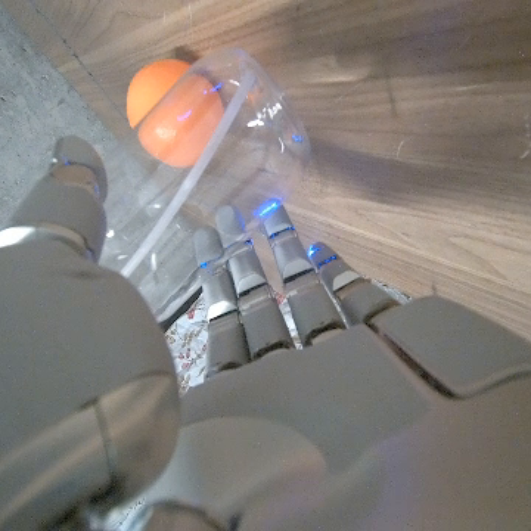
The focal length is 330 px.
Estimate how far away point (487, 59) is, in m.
0.119
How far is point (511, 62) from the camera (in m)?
0.115
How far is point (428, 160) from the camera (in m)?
0.171
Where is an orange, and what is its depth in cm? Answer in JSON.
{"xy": [151, 81], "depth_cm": 24.0}
